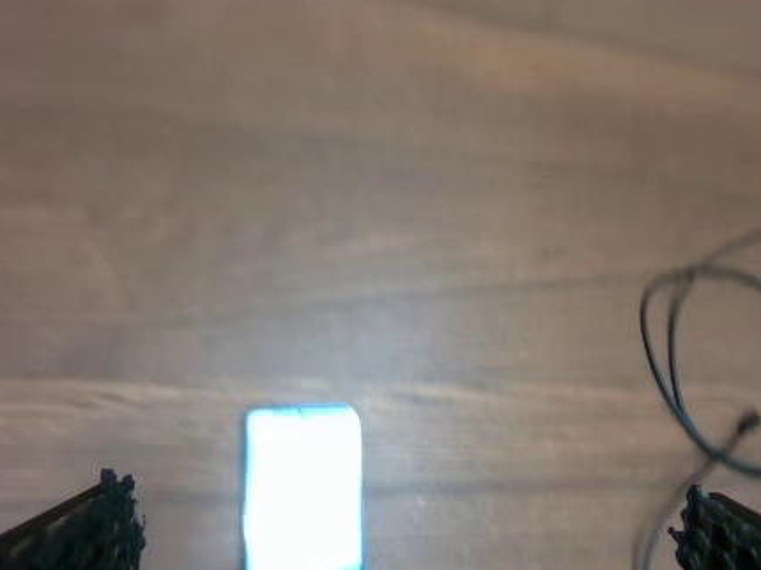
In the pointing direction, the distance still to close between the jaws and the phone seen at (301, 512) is 210 millimetres.
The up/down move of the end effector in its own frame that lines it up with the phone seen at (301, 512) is 213 millimetres down.
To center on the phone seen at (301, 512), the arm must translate left.
